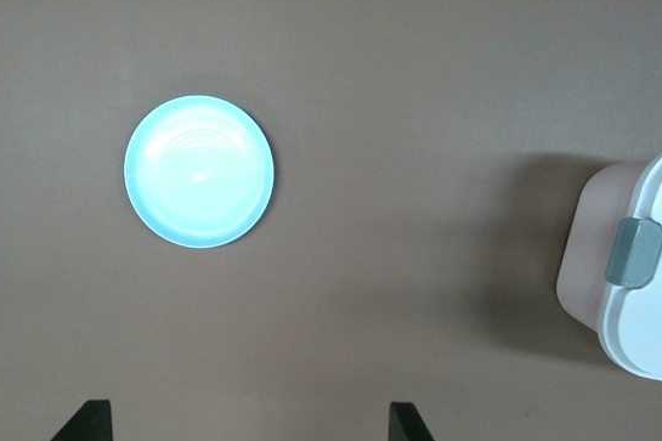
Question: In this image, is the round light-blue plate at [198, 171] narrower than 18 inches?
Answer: yes

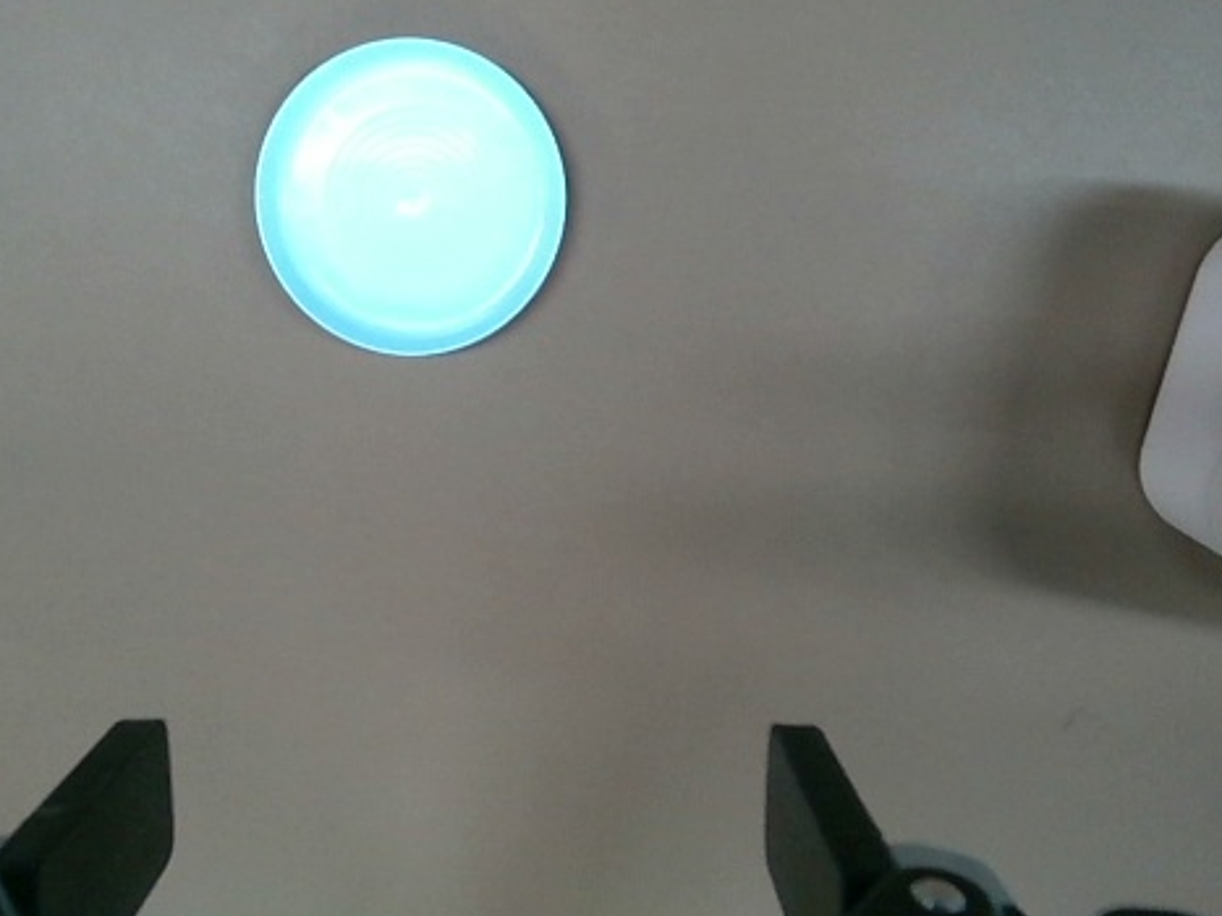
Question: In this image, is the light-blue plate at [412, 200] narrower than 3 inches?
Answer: no

